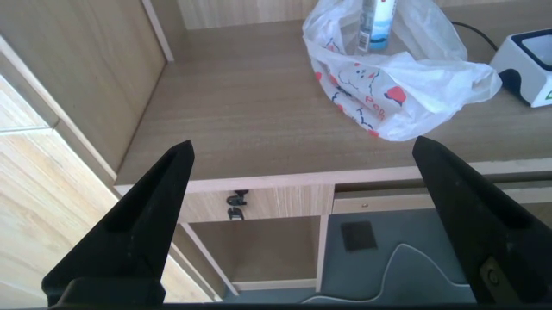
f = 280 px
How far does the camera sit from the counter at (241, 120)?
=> 46 centimetres
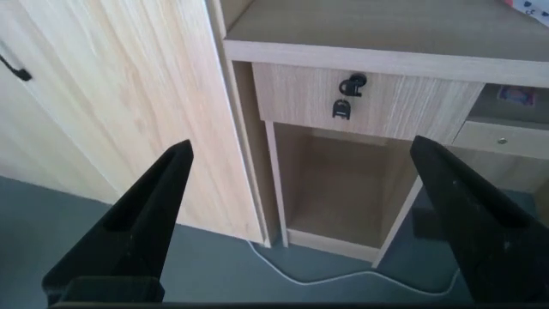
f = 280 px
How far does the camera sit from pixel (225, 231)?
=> 82 centimetres
